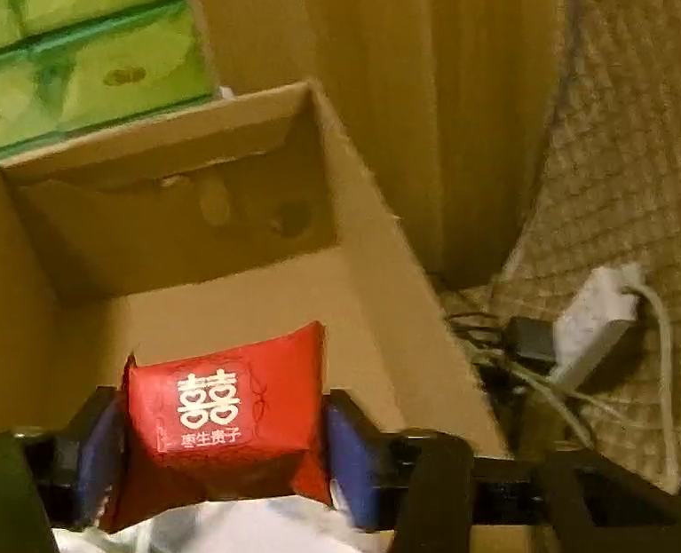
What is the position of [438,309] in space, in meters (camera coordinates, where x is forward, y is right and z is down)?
(0.226, 0.034, 0.011)

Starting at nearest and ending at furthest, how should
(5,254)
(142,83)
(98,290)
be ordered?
(5,254) → (98,290) → (142,83)

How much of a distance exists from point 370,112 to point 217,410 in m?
0.731

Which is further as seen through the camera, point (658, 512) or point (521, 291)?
point (521, 291)

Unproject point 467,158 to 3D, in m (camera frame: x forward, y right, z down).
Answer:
(0.908, 0.180, -0.161)

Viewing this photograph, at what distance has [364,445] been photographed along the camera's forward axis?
0.104 meters

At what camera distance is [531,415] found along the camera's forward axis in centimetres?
75.5

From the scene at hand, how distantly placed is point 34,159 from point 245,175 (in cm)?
13.4

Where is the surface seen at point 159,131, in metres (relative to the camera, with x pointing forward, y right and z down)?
(0.384, -0.108, -0.088)

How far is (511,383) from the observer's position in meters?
0.761

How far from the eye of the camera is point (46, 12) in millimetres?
437

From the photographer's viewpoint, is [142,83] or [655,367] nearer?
[142,83]

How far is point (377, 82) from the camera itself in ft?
2.612

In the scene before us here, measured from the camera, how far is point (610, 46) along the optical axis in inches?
25.25

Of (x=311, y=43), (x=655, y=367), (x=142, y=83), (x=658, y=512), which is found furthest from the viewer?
(x=311, y=43)

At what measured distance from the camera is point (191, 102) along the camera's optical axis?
50.0cm

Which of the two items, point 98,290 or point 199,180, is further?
point 98,290

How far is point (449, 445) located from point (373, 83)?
0.746m

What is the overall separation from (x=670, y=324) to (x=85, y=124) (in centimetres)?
57.6

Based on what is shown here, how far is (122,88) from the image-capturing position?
48.3 centimetres

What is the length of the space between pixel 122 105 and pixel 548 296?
0.581 m

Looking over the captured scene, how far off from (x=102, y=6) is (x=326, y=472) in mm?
433

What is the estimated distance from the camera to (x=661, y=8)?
0.549m
